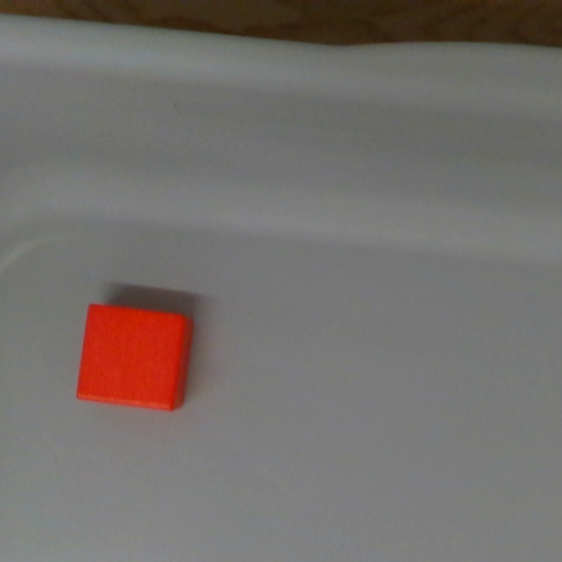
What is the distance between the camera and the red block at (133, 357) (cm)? 38 cm.
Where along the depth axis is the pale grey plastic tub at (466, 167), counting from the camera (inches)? 14 in.
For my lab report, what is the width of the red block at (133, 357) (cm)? 5 cm.
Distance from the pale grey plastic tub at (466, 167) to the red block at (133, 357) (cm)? 17 cm.
